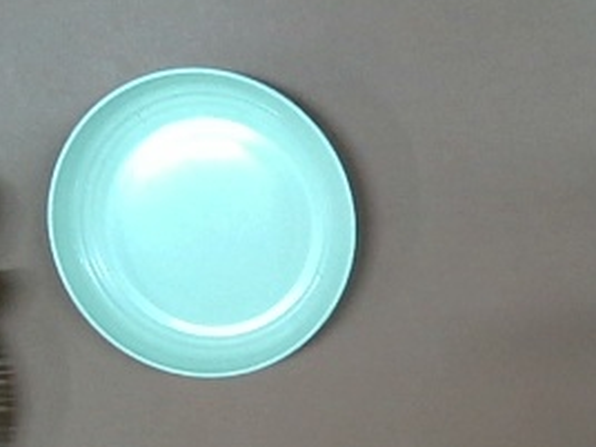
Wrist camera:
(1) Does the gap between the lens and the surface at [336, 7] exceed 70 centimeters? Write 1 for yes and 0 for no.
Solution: 0
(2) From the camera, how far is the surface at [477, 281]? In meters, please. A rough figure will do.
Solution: 0.58 meters.
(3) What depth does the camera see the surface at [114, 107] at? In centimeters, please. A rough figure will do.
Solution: 57 centimeters.
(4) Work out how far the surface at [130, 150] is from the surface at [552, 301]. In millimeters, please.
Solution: 298 millimeters.
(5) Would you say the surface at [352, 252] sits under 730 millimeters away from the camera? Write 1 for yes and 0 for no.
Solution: 1
